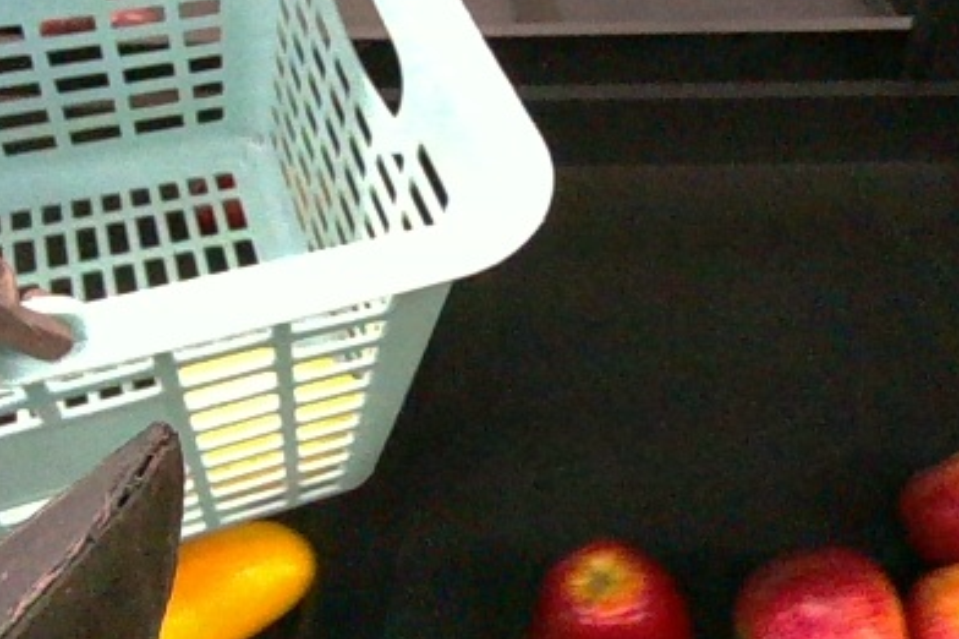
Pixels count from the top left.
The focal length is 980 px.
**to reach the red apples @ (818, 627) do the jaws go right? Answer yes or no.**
Yes

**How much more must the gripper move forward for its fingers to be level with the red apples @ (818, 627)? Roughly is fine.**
About 8 in along the axis.

